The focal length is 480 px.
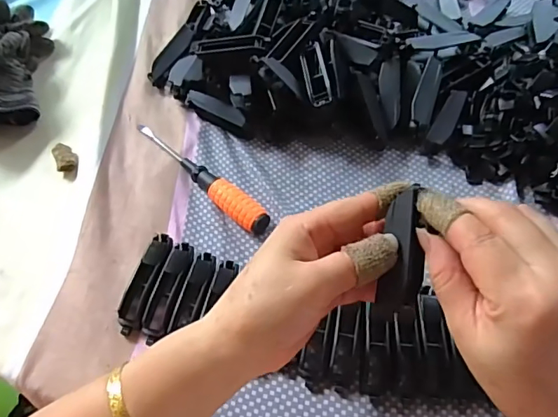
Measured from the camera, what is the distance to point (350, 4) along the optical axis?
44.5 centimetres

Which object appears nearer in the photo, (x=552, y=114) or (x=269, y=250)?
(x=269, y=250)

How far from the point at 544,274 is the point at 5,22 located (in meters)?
0.53

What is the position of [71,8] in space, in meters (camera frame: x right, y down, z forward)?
(-0.238, -0.230, 0.550)

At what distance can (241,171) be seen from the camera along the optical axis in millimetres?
411

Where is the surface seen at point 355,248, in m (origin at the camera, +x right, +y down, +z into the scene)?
(0.040, 0.021, 0.252)

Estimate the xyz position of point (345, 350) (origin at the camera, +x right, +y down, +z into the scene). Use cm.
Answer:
(4.6, 9.7, 32.7)

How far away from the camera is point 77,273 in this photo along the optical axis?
361mm

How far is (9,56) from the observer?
1.531ft

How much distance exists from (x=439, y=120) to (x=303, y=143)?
0.12 metres

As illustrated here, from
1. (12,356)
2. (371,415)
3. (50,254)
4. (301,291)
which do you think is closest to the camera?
(301,291)

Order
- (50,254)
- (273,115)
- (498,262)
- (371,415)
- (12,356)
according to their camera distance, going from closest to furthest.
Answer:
(498,262) < (371,415) < (12,356) < (50,254) < (273,115)

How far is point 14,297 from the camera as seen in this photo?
35.5 centimetres

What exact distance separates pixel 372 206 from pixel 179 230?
0.18m

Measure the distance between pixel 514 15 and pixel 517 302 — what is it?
441 mm

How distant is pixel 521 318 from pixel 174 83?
36.3cm

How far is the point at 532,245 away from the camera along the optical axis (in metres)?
0.21

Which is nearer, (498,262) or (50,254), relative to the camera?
(498,262)

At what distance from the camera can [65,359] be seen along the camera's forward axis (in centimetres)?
33.0

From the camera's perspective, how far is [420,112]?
0.42 meters

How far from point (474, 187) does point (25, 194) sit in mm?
380

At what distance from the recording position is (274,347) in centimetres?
24.2

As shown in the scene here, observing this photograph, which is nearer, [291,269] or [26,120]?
[291,269]
